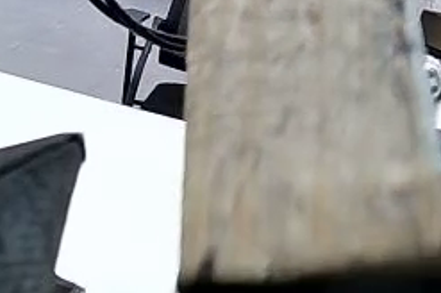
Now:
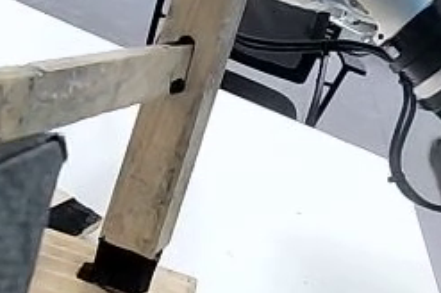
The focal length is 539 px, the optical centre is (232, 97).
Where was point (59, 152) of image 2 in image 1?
on the gripper
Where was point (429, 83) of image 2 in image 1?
moved
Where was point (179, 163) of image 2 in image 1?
moved
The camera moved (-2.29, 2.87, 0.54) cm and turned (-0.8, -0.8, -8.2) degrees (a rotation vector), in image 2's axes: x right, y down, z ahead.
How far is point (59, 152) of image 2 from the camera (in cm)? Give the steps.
Same point in image 1: it moves with the camera, so can't triangulate
Depth ≈ 9.6 cm
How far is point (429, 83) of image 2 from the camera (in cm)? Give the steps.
Same point in image 1: it moved, so can't triangulate
Depth ≈ 37.3 cm
